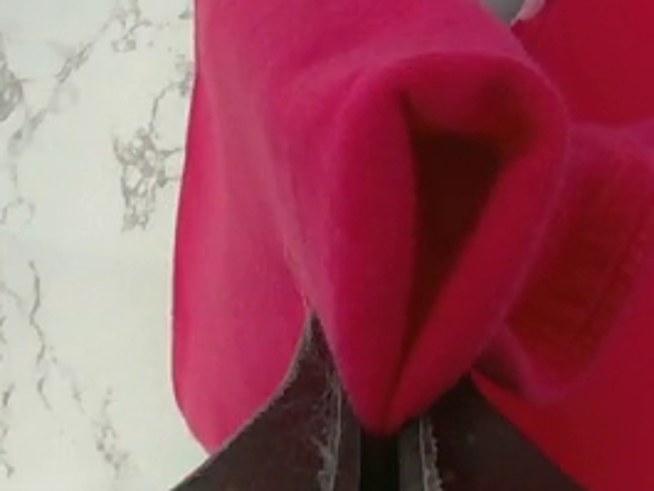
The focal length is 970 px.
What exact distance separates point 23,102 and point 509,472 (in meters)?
0.454

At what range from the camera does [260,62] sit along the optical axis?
0.143m

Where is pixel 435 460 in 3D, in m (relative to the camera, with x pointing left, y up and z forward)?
(-0.010, -0.020, 0.089)

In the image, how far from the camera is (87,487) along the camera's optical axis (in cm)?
44.7

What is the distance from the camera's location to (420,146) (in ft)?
0.354

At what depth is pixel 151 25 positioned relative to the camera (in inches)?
19.86

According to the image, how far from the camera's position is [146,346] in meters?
0.462

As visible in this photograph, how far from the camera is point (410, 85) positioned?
4.15 inches

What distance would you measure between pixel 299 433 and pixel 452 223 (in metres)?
0.029

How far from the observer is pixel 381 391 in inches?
4.10

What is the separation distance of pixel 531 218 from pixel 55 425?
38.6 cm

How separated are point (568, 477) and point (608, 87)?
0.963 feet

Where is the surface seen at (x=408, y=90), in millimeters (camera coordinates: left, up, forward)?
(-9, 17, 106)

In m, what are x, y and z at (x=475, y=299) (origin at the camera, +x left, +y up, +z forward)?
(-0.016, -0.006, 0.106)

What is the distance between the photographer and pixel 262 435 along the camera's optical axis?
0.317ft

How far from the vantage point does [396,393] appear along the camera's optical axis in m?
0.104
